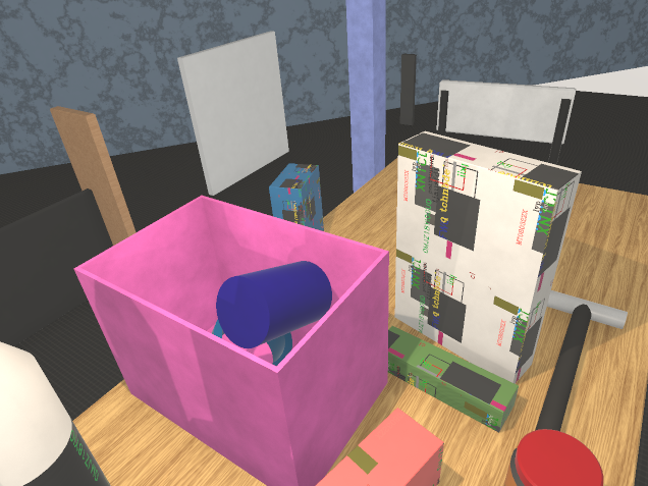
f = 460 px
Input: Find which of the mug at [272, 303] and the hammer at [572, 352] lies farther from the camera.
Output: the hammer
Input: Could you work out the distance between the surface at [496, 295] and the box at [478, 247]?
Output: It comes to 6.7 cm.
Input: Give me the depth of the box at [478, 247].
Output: Roughly 55.7 cm from the viewpoint.
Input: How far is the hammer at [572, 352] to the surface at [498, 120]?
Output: About 111.8 cm, straight-line.
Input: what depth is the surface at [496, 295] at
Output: I'd say 56.8 cm.
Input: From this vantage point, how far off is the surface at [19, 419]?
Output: Around 36.4 cm.
